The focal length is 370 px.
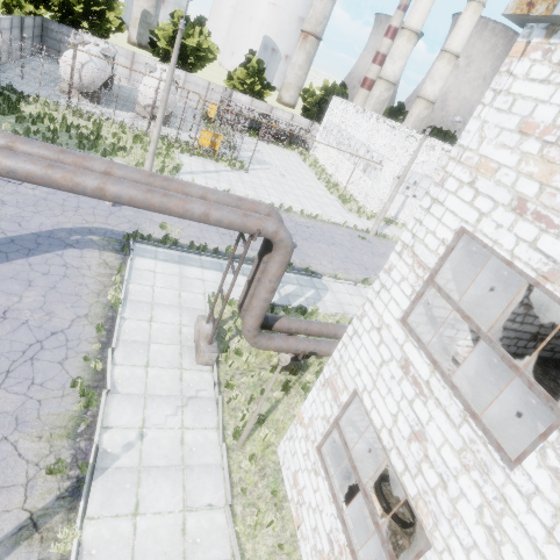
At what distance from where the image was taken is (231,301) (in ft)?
49.8

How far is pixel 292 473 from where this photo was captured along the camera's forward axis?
32.4ft

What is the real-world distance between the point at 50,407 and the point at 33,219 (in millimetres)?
9140

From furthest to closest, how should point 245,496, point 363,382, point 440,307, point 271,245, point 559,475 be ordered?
point 271,245
point 245,496
point 440,307
point 363,382
point 559,475

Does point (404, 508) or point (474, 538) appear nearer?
point (474, 538)

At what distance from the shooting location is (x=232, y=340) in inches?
541

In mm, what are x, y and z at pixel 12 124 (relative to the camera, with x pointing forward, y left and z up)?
(21702, 15928, 9304)

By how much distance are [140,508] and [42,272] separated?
856cm

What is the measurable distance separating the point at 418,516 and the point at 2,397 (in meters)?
9.30

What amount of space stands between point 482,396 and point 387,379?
2.53 m

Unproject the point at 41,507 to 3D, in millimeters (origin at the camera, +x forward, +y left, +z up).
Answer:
(7863, 4695, -4426)

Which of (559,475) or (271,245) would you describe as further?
(271,245)

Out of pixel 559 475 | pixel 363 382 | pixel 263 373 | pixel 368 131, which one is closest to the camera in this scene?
pixel 559 475

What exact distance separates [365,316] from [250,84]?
46.8 m

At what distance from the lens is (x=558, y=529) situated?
14.3ft

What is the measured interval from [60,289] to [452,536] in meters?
12.5

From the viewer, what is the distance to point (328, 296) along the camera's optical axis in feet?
62.3

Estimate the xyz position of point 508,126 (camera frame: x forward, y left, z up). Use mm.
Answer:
(5530, -3563, 2411)

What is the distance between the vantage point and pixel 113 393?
10.4 metres

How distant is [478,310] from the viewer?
8923 millimetres

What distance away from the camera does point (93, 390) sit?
389 inches

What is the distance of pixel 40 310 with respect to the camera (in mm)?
11636

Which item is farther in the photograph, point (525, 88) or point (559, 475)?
point (525, 88)
